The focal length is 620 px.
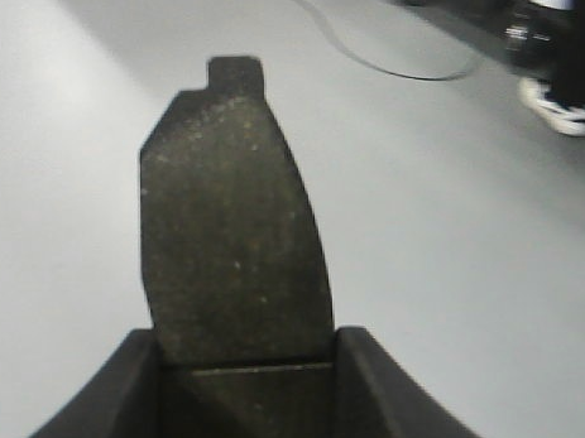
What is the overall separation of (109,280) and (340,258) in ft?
1.736

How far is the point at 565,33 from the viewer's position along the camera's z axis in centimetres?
186.2

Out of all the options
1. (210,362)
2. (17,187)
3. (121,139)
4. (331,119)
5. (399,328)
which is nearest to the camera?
(210,362)

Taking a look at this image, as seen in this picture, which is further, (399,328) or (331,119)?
(331,119)

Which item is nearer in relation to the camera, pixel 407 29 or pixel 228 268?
pixel 228 268

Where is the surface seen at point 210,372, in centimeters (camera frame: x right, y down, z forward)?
(-1.6, 2.9, 11.7)

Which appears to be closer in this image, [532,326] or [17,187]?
[532,326]

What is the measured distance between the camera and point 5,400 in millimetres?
1135

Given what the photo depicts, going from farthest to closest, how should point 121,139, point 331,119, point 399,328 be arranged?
point 331,119
point 121,139
point 399,328

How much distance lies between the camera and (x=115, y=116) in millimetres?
1750

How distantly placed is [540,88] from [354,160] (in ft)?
2.189

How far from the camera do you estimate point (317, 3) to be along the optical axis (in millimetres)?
2354

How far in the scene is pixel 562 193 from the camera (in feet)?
5.485

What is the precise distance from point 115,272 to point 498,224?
3.045ft

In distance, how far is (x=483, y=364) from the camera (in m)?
1.294

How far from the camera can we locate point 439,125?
73.25 inches

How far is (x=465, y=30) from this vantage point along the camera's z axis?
7.442 feet

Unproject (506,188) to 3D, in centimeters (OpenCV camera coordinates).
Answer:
(55.4, -7.9, 167.1)

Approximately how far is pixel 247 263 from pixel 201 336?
0.64 inches

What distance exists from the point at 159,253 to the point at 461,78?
2.059m

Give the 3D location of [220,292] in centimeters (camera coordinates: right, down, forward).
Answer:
(-1.4, 1.4, 11.8)

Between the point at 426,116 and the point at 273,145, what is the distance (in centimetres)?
183.6

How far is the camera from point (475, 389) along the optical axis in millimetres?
1252
